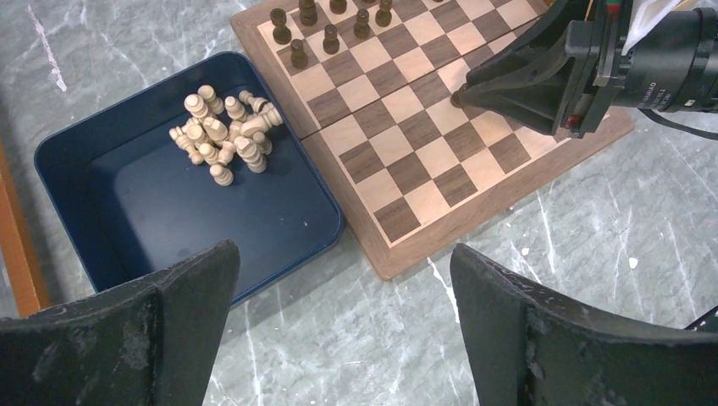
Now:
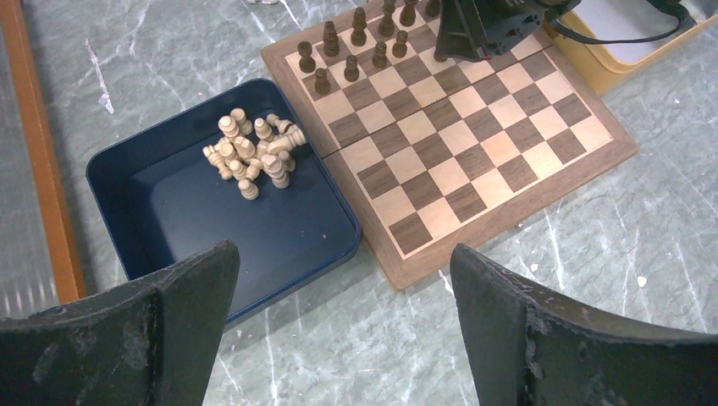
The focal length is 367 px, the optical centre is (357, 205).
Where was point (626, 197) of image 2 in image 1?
[619, 176]
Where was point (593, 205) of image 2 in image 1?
[587, 184]
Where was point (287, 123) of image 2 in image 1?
[262, 101]
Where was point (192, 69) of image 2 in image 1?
[154, 41]
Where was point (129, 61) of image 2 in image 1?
[81, 31]
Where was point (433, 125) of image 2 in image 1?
[420, 102]
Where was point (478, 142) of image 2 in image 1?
[469, 120]
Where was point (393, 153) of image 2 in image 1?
[377, 133]
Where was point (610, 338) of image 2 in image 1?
on the gripper
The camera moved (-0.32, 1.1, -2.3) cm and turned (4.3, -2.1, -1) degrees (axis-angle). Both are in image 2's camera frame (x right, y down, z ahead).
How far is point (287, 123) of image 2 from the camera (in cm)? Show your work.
In image 1: (262, 101)
Lens distortion: small
Without the rotation = (262, 101) rotated by (-4.3, 2.1, 1) degrees = (279, 129)
Parallax in x = 279 - 287 = -8 px, too small to triangulate
Depth by eye: about 37.0 cm
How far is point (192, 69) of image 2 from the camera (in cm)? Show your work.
In image 1: (154, 41)
Lens distortion: small
Without the rotation = (154, 41) rotated by (-4.3, 2.1, 1) degrees = (179, 73)
Parallax in x = 179 - 192 = -13 px
Pixels from centre = 179 - 357 = -178 px
Depth = (focal length * move right - pixels from centre * move ahead) / parallax = (367 * (-0.32) - (-178) * (-2.3)) / (-13) = (-117.44 - 409.4) / (-13) = -526.84 / (-13) = 40.5 cm
